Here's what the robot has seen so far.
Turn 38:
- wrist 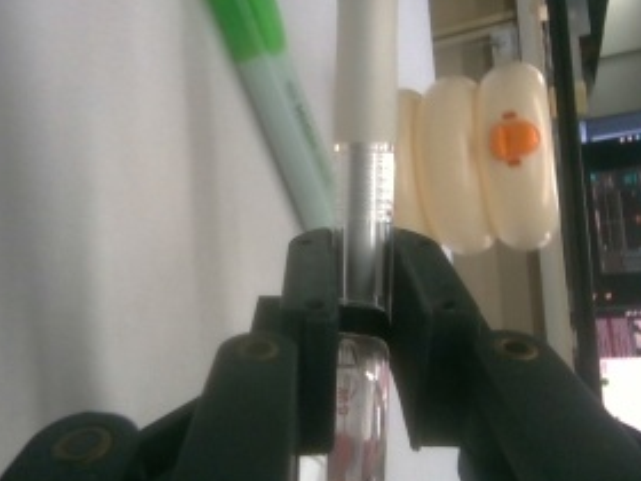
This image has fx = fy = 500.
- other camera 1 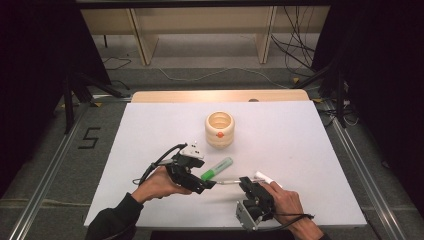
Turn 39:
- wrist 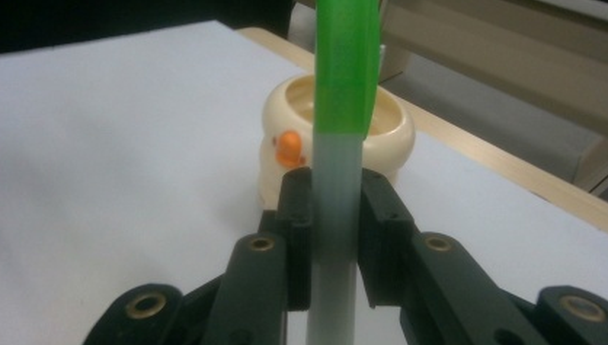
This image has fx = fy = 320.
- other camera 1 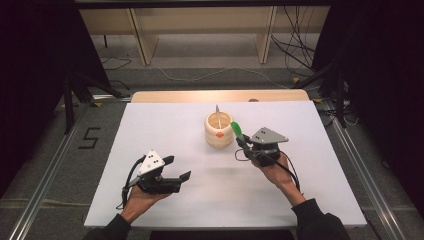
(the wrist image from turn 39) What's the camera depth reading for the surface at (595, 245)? About 29.2 centimetres
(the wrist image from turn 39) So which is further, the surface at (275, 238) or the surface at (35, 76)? The surface at (35, 76)
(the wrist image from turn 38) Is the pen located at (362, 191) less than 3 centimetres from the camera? No
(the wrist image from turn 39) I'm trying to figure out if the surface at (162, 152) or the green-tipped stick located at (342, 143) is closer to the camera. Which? The green-tipped stick located at (342, 143)
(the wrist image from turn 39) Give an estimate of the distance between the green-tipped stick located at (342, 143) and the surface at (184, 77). About 36.9 centimetres
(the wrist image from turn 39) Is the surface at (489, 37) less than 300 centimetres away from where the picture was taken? Yes
